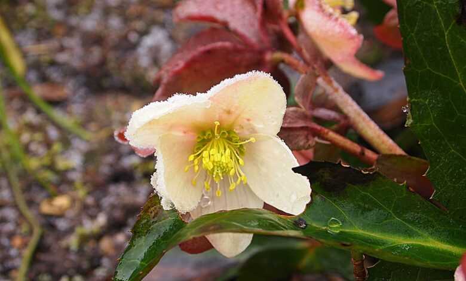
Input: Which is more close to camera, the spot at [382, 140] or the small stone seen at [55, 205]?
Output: the spot at [382, 140]
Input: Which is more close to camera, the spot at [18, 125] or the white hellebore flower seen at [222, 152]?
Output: the white hellebore flower seen at [222, 152]
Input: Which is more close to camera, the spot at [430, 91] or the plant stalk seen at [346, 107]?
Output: the spot at [430, 91]
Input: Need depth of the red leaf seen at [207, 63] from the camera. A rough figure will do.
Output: 0.31 metres
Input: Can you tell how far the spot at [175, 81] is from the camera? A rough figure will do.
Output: 0.30 metres
